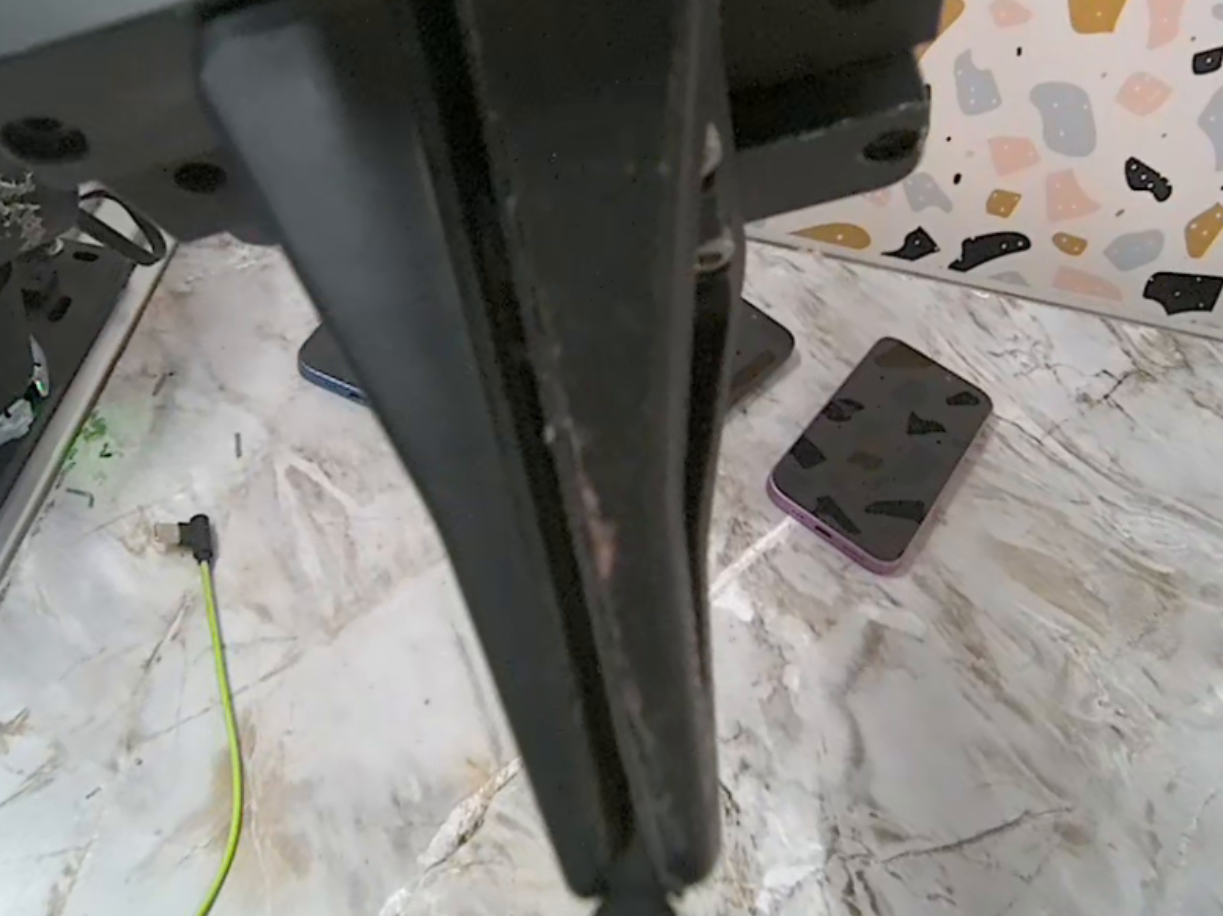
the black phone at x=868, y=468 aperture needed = 71 mm.
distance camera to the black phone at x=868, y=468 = 518 mm.
